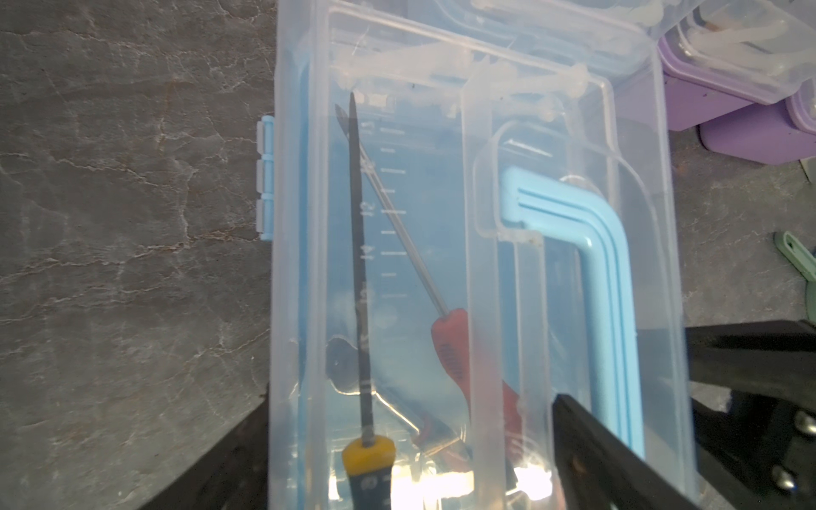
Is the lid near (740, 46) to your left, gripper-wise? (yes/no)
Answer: no
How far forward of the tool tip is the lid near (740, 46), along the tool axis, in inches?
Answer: 6.7
